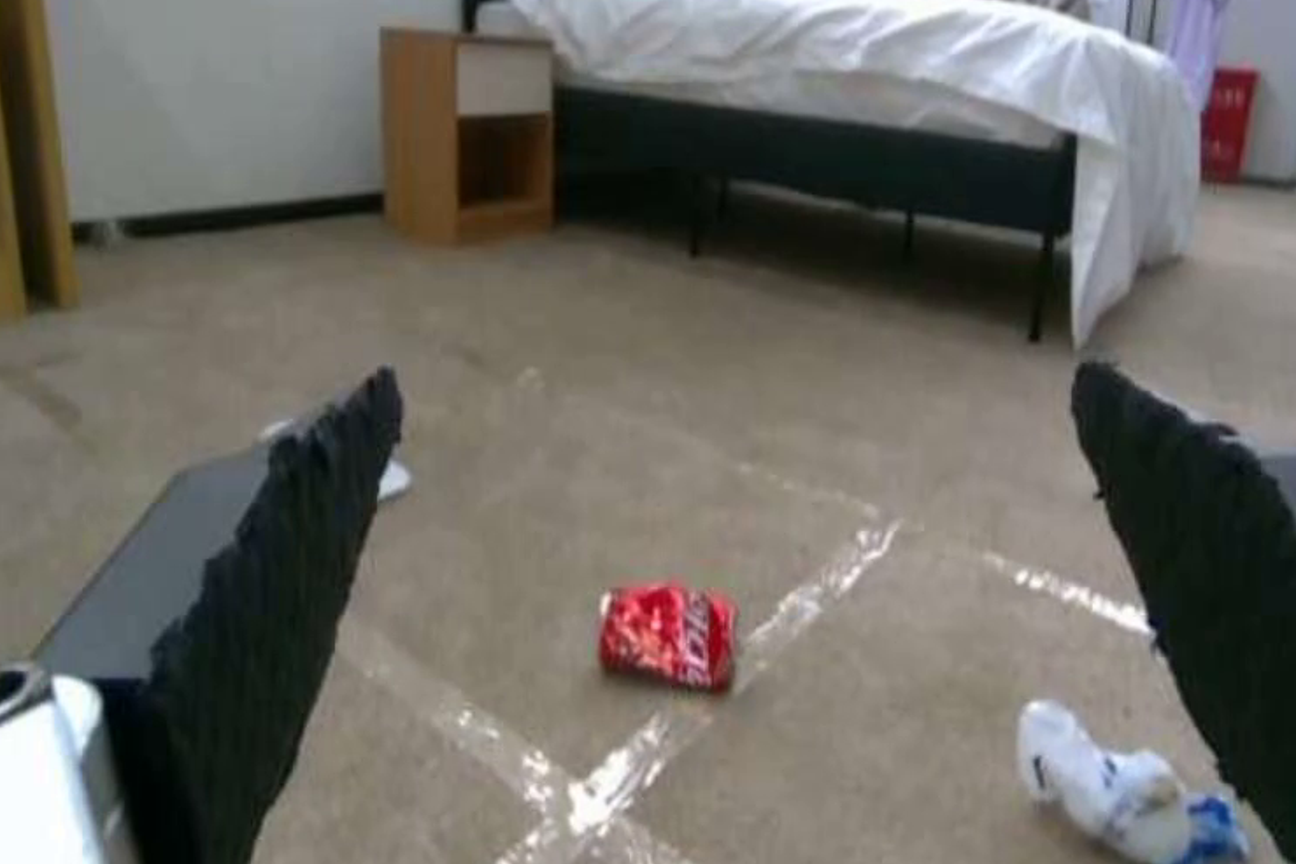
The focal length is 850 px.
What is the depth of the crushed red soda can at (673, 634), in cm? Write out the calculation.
Physical size ≈ 12.7 cm
Edge pixels: (601, 623), (733, 644)
Size in pixels = √((733 − 601)² + (644 − 623)²) = 134 px
Distance = focal length × physical size ÷ size in pixels = 850 × 12.7 ÷ 134 = 80.6 cm
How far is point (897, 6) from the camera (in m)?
2.097
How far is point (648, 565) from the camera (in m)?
1.003
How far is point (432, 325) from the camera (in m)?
1.759
